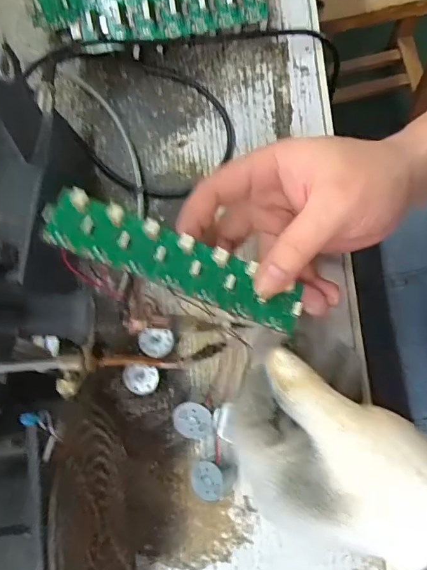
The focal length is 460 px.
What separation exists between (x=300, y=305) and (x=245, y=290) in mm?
31

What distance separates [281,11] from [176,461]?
0.344 m

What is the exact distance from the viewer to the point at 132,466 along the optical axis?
0.955ft

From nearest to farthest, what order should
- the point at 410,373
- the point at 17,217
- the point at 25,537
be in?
the point at 25,537, the point at 17,217, the point at 410,373

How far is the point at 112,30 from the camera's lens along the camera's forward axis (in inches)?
13.20

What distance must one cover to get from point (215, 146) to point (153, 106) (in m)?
0.059

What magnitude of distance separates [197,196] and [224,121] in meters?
0.120

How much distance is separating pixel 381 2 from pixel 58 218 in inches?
28.18

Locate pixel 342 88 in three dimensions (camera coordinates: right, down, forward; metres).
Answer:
(0.283, -0.431, 1.009)

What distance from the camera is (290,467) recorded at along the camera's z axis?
0.216 meters

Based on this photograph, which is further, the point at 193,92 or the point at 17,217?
the point at 193,92

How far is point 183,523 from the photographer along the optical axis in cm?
28.1

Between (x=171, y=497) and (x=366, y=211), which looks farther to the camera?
(x=171, y=497)

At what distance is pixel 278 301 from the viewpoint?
25.0cm

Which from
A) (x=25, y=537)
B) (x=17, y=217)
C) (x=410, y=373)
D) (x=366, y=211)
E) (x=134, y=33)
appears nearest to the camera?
(x=25, y=537)

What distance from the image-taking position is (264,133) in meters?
0.342

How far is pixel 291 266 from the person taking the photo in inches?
9.29

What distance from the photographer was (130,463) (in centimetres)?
29.1

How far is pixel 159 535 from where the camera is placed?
0.281m

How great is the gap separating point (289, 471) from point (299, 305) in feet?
0.280

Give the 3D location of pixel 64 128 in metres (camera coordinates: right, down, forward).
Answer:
(-0.112, -0.118, 0.349)

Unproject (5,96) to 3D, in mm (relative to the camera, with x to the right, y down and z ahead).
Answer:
(-110, -100, 247)

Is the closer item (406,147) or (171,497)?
(406,147)
